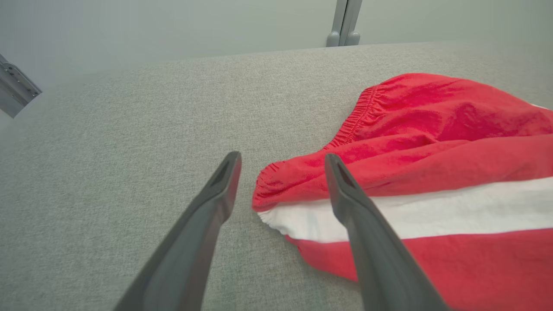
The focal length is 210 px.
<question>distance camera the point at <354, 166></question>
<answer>The depth is 14 cm.</answer>
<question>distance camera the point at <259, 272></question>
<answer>The depth is 15 cm.</answer>
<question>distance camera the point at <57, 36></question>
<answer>The depth is 54 cm.</answer>
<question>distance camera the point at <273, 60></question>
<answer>The depth is 31 cm.</answer>
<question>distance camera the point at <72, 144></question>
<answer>The depth is 22 cm.</answer>
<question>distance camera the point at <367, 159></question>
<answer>The depth is 14 cm.</answer>
